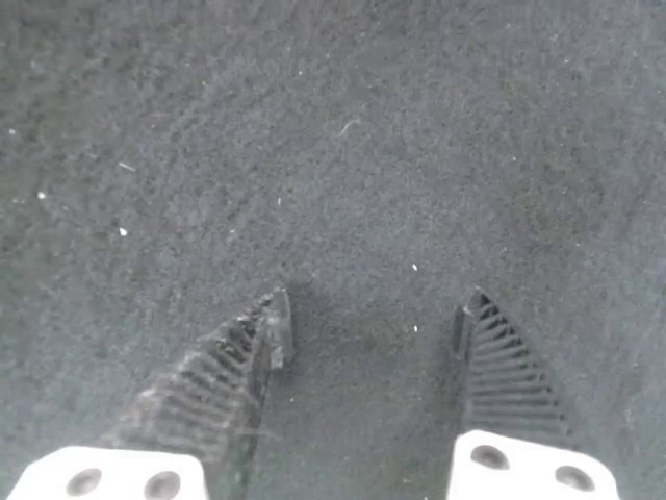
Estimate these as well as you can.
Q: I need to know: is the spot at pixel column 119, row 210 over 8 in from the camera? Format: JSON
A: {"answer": false}
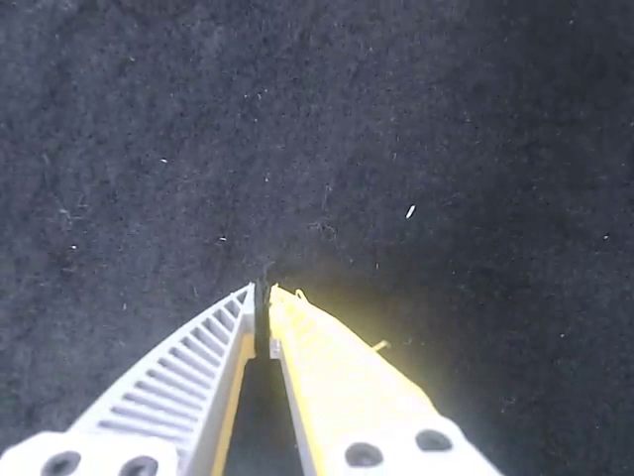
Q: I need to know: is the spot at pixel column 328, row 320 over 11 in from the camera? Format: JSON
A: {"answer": false}
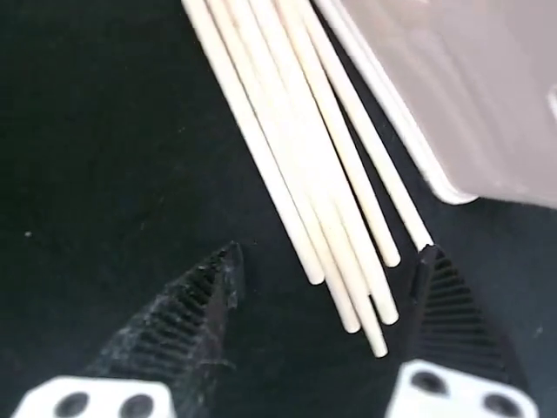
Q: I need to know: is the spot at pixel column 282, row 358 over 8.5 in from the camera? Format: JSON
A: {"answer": false}
